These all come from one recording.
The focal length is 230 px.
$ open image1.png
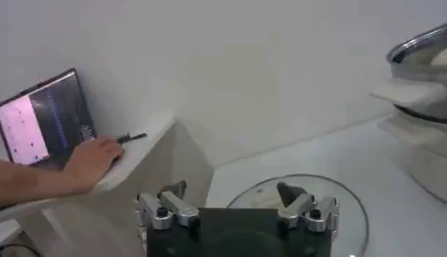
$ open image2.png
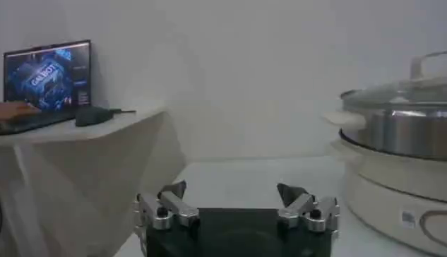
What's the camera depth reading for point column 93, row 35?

Approx. 80.3 centimetres

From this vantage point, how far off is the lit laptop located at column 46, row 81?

Approx. 81.4 centimetres

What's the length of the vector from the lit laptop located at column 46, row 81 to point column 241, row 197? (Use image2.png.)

Approx. 78.9 centimetres

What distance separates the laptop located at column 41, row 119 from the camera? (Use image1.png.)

Approx. 75.1 centimetres

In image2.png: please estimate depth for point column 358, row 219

Approx. 42.7 centimetres

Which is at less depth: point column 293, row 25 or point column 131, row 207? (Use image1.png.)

Point column 293, row 25

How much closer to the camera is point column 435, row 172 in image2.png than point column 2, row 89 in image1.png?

49.3 centimetres

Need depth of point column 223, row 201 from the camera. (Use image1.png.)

Approx. 58.3 centimetres

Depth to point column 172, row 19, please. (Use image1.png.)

Approx. 63.6 centimetres

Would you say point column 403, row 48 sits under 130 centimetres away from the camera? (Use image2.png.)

Yep

